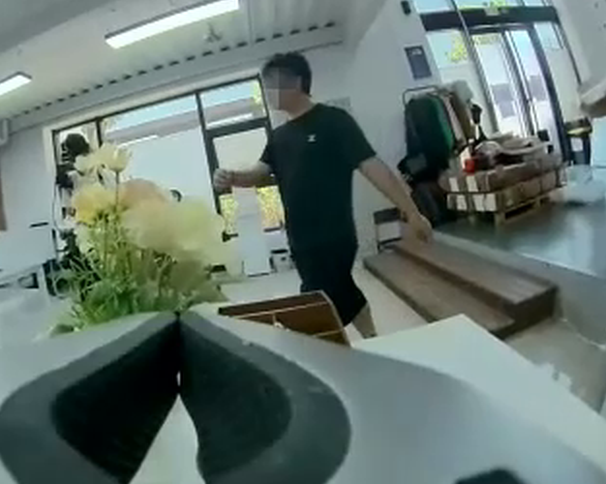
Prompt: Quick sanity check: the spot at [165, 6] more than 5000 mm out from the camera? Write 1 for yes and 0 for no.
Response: 0

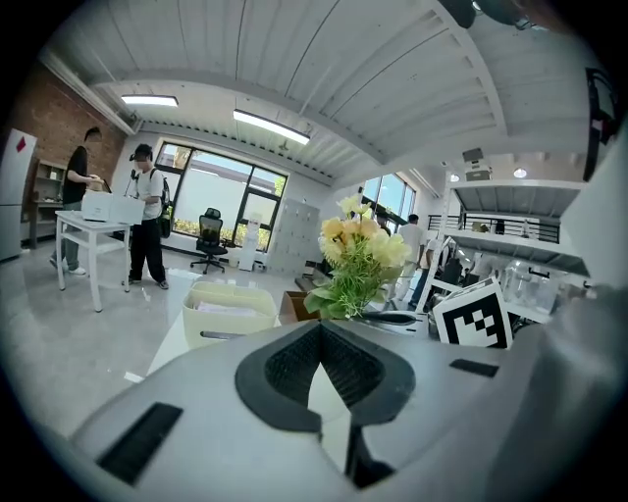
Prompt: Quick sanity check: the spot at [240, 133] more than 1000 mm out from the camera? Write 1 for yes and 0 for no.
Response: 1

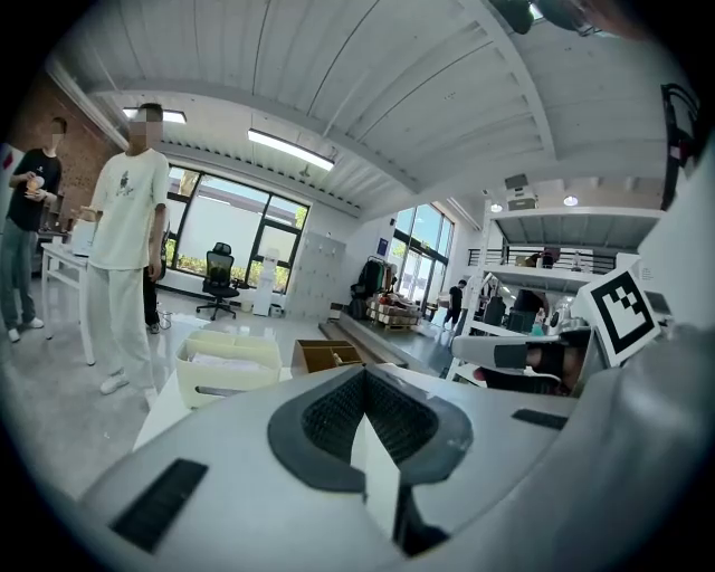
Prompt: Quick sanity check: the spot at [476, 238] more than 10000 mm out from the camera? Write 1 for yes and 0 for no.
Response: 0

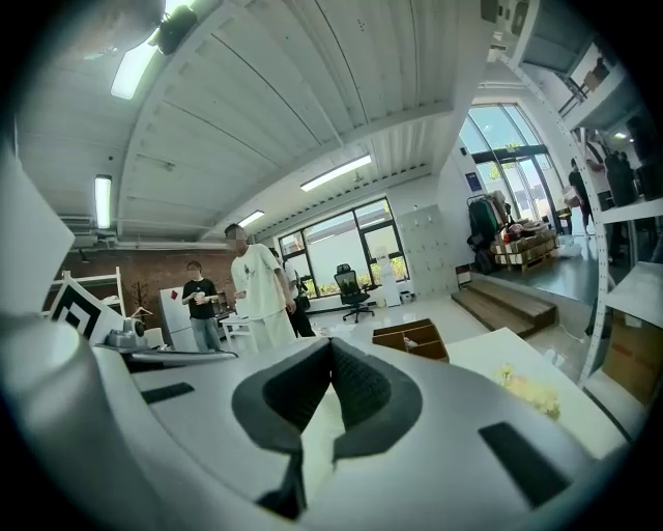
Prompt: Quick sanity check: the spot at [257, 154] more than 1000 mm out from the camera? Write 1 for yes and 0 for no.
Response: 1

